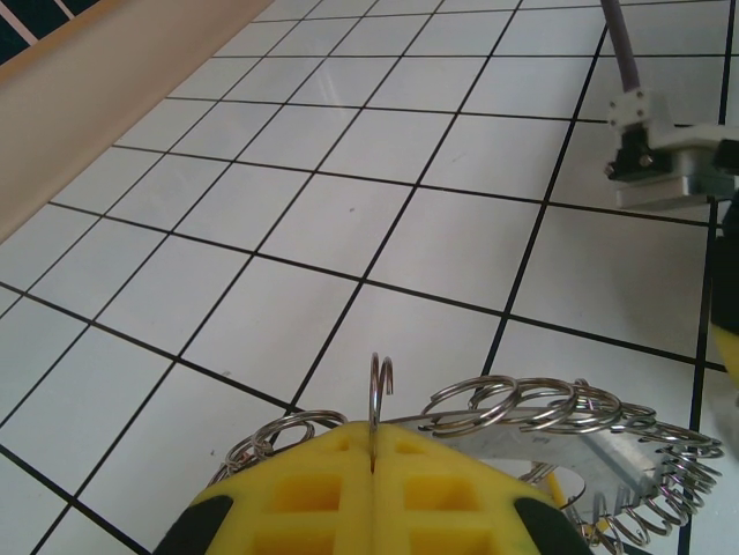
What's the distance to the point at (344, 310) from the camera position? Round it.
approx. 0.31 metres
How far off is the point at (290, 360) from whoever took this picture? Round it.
approx. 0.29 metres
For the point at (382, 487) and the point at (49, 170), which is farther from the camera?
the point at (49, 170)
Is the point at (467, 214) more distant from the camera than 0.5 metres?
no
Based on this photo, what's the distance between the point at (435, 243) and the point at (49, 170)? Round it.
approx. 0.47 metres
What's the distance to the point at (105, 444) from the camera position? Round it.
approx. 0.29 metres
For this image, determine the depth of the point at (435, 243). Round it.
approx. 0.33 metres
